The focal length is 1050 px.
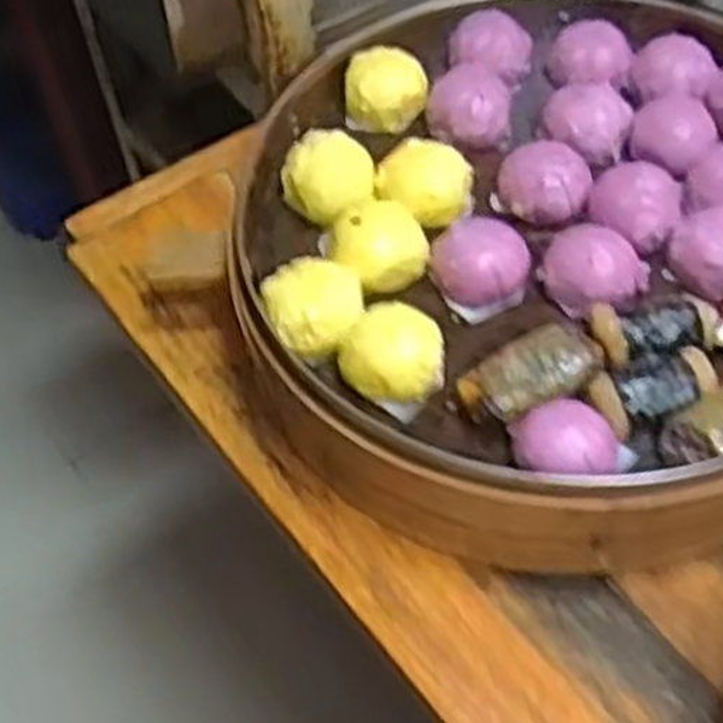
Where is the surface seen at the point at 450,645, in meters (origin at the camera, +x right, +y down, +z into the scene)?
(0.060, 0.191, 0.685)

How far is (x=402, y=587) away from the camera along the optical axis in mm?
719

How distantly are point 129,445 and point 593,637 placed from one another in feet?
4.871

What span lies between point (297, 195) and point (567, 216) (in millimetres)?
209

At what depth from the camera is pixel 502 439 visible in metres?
0.710

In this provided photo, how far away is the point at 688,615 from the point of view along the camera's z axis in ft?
2.292

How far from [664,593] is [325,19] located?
722 mm

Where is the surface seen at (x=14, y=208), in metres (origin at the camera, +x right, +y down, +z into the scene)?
(-0.708, -0.301, 2.294)

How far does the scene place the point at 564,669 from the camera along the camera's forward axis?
68.1 cm

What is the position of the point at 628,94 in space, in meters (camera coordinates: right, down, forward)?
(0.221, -0.214, 0.897)

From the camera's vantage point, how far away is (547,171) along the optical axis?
0.829 meters

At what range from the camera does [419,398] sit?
0.732 meters

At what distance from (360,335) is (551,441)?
155 mm

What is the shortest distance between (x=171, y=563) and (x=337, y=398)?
1.237m

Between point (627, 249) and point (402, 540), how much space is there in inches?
10.74

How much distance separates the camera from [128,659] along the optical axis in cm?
178.4

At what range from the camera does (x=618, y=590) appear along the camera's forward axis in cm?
71.9

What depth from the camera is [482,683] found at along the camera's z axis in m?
0.669
